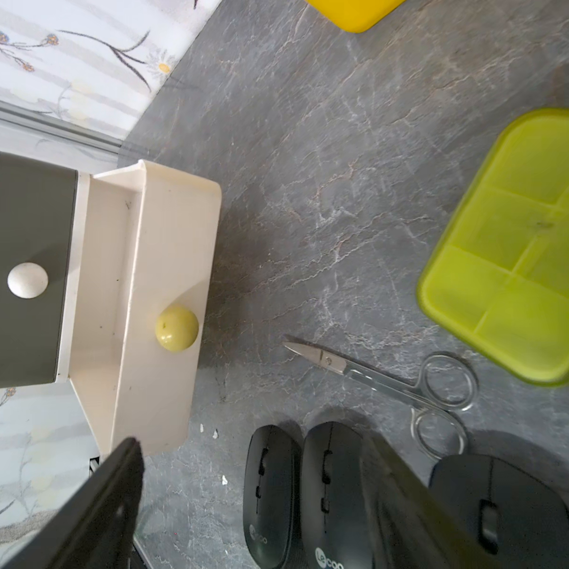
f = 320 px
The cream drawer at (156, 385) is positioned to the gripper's left.
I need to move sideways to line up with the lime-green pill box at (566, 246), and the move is 4.8 inches right.
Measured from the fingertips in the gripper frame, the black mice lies 0.7 inches right, 5.8 inches down and 3.2 inches forward.
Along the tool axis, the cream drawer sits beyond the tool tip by 4.0 inches.
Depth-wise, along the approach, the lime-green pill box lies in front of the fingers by 2.1 inches.
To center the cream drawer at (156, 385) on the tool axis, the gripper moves 2.4 inches left and 2.8 inches down.
